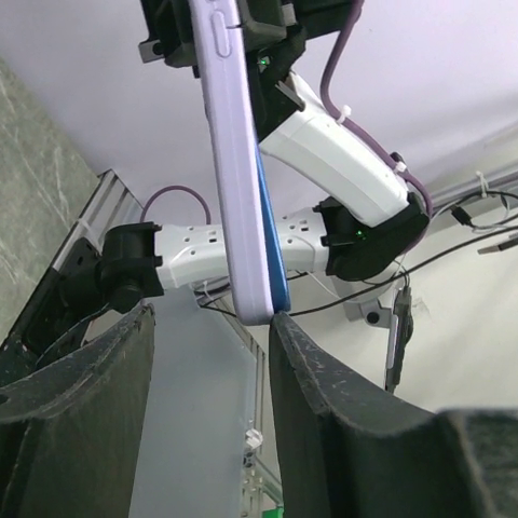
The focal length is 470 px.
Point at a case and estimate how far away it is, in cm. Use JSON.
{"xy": [231, 162], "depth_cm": 14.4}
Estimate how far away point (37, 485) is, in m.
0.061
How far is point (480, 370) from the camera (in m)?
1.317
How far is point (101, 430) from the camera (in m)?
0.091
